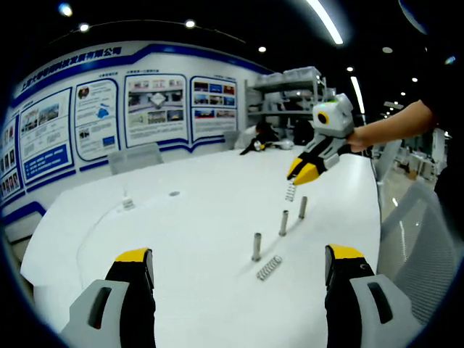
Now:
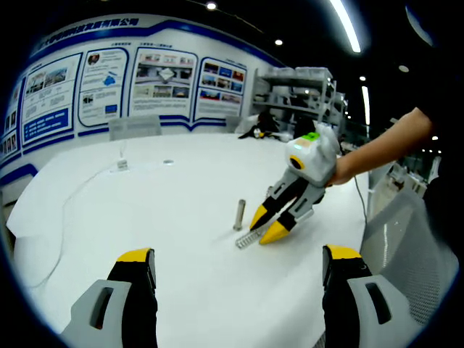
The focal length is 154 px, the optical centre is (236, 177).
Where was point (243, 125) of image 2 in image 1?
[243, 139]
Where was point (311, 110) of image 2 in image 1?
[306, 112]
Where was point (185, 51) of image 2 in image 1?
[172, 73]
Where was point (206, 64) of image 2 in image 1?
[196, 83]
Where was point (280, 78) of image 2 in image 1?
[270, 85]
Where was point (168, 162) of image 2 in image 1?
[174, 194]
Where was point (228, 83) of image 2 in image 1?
[220, 98]
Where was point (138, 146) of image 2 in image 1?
[141, 178]
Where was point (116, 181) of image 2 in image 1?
[125, 221]
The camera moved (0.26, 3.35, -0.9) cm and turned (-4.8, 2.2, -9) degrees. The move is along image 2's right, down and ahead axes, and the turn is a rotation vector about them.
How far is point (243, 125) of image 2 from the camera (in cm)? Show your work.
Match in image 1: (243, 139)
Lens distortion: small
With the camera's turn undone = (243, 139) rotated by (4.8, -2.2, 9) degrees = (244, 126)
Disparity in x = 244 - 243 = 1 px, too small to triangulate
Depth by eye ≈ 213.3 cm
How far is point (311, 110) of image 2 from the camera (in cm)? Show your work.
Match in image 1: (306, 112)
Lens distortion: too large to triangulate
Depth by eye ≈ 197.5 cm
